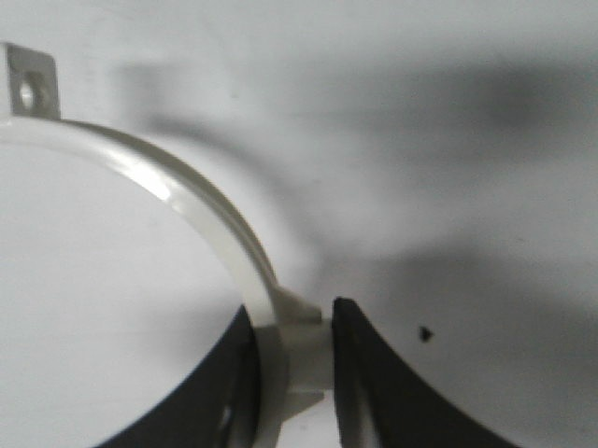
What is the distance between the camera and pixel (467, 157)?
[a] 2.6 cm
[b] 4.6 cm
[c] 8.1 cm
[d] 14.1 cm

d

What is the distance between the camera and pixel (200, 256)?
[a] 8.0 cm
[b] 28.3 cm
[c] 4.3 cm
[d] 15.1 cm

d

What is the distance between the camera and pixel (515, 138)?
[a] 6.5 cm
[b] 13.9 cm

b

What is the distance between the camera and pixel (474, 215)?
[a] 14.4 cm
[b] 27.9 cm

a

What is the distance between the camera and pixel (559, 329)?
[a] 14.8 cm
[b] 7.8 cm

a

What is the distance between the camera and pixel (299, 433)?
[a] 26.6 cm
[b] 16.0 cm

b

